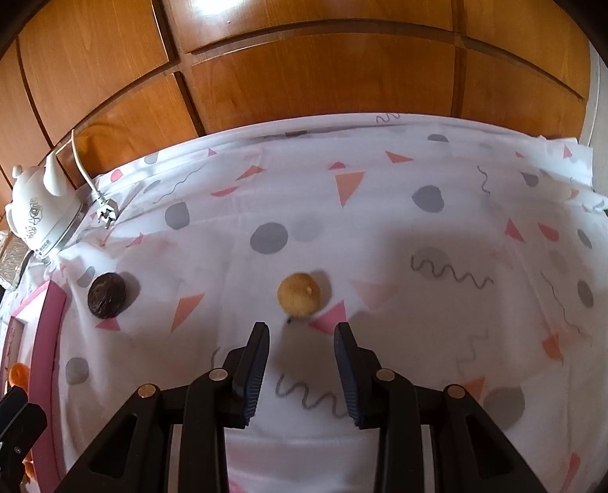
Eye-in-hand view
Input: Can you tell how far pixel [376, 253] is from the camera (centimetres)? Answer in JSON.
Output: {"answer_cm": 16.8}
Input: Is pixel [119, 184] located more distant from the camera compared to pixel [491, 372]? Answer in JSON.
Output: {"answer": true}
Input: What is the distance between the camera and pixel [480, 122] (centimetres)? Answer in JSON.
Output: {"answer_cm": 26.3}
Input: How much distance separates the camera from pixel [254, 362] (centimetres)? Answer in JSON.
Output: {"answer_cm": 8.2}
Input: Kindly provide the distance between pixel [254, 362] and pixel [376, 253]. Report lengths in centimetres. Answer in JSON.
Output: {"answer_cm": 11.8}
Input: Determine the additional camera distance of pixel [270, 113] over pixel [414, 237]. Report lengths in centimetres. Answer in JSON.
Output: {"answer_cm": 13.1}
